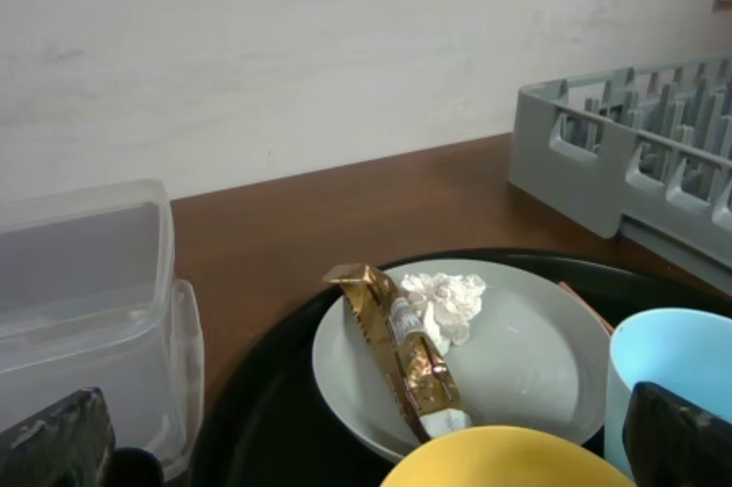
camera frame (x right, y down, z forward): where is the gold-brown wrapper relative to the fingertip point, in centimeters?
[2.4, 4.5, 20.9]
